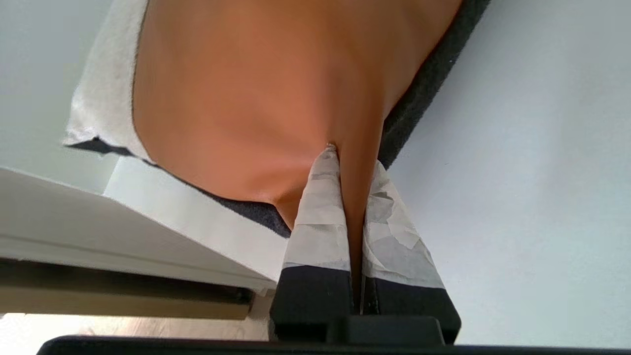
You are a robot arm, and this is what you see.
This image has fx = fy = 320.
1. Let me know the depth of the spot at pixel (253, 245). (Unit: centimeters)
Around 24.4 centimeters.
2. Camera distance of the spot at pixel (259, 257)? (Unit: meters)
I'd say 0.237 meters.
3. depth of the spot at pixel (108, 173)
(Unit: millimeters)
Its depth is about 472 millimeters.
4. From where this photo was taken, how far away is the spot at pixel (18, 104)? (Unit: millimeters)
The camera is 392 millimeters from the spot at pixel (18, 104).
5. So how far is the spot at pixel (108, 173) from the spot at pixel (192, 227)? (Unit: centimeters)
Around 26.1 centimeters.
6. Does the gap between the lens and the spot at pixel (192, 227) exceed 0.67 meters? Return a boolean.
false
